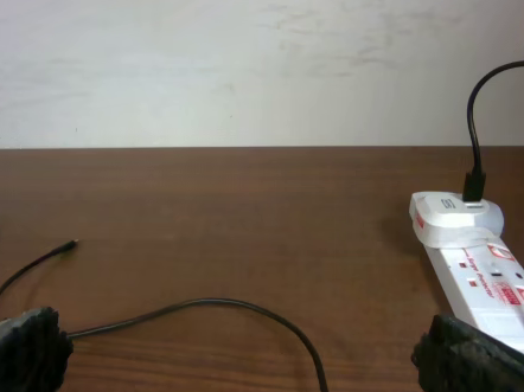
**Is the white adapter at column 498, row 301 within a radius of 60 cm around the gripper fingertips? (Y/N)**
Y

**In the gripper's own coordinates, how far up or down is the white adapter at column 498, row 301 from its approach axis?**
12.6 cm down

